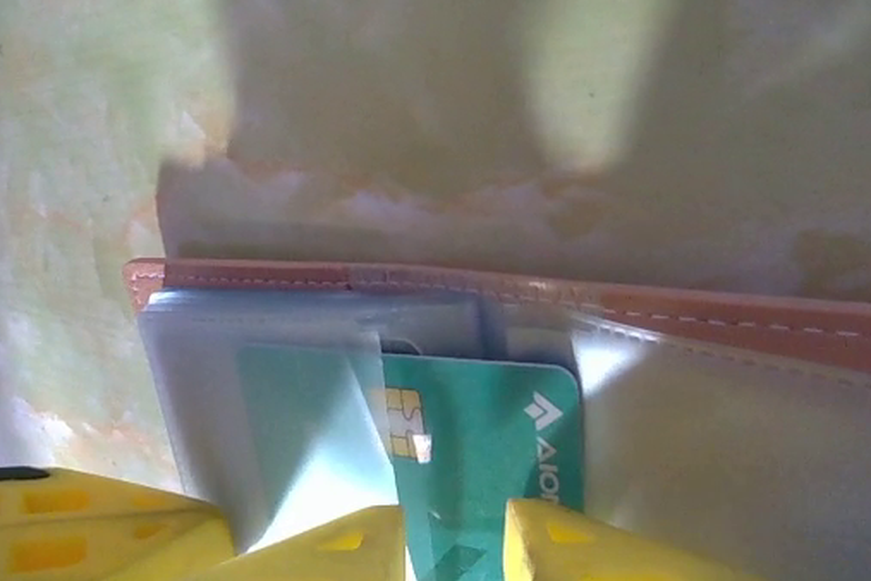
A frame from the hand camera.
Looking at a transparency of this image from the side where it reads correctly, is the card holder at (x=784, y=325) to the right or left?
Right
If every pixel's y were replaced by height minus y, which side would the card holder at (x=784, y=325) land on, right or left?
Right
